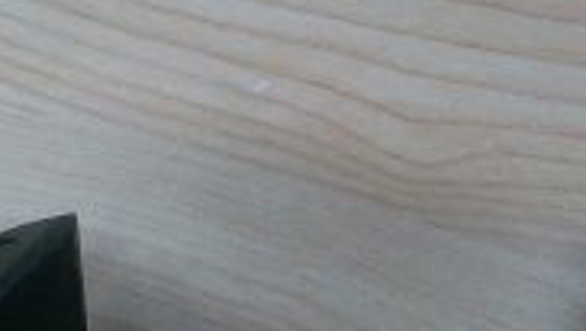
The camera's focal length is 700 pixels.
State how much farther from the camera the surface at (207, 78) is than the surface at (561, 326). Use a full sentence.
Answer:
The front-to-back separation from the surface at (561, 326) back to the surface at (207, 78) is 0.024 metres.
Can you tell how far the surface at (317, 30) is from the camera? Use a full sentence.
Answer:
Relative to the camera, the surface at (317, 30) sits at a depth of 0.135 metres.
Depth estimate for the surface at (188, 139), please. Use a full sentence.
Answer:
The photo places the surface at (188, 139) at a depth of 0.122 metres.
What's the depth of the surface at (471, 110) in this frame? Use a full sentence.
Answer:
Looking through the camera, the surface at (471, 110) is about 0.125 metres away.
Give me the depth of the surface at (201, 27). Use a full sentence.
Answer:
The camera is separated from the surface at (201, 27) by 0.135 metres.
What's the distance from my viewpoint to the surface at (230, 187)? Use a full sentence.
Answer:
Judging by eye, the surface at (230, 187) is 0.117 metres from the camera.
